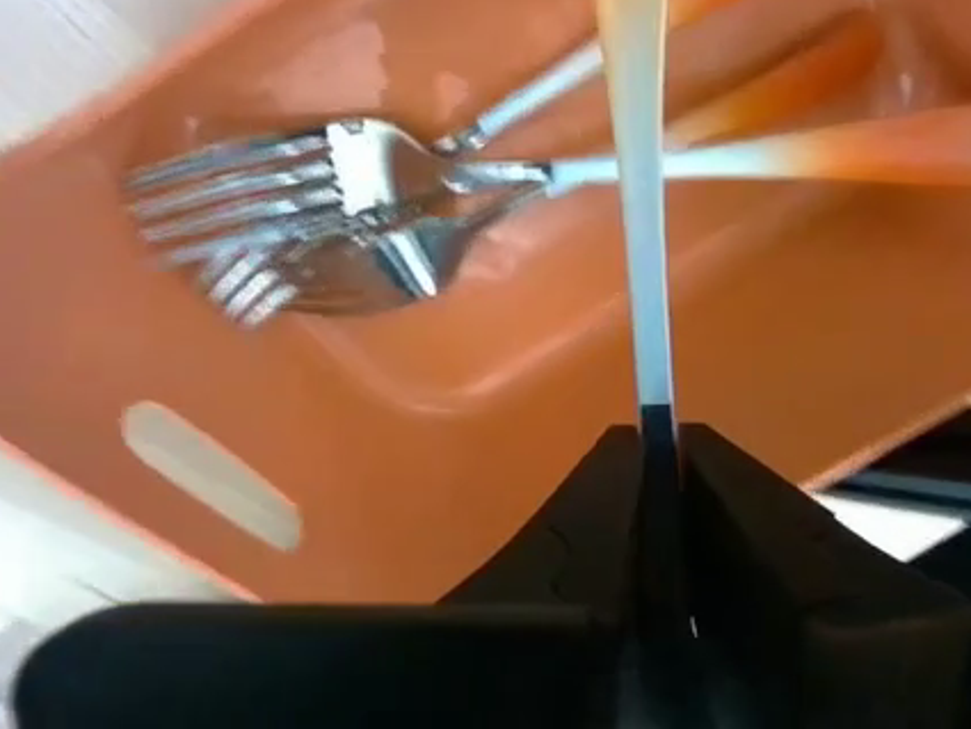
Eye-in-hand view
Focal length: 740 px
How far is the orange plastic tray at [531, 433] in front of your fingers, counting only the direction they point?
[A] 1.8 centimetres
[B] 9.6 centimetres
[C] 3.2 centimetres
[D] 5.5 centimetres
[B]
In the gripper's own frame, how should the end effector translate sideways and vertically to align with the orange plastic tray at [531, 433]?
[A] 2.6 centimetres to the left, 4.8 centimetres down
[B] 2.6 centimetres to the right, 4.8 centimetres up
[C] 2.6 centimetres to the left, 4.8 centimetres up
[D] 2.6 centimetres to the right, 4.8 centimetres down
[A]
